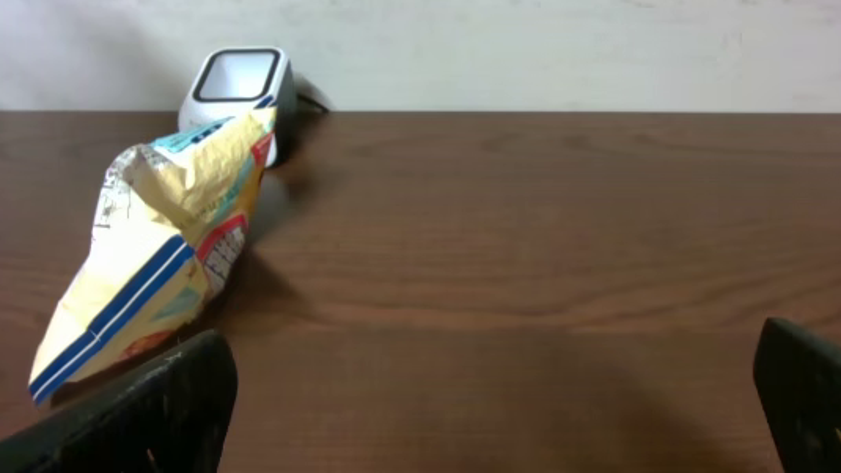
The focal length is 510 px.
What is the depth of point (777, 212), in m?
0.42
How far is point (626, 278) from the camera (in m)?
0.35
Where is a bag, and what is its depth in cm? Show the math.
Pixel: (153, 261)
Edge pixels: (93, 232), (223, 283)
Span in the image = sqrt((223 - 93)**2 + (283 - 232)**2) = 140 px
Real span ~ 8.0 cm
Depth = focal length * real span / span in the image = 510 * 8.0 / 140 = 29.1 cm
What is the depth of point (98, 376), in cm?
28.8
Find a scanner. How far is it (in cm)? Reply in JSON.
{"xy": [233, 85], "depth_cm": 49.3}
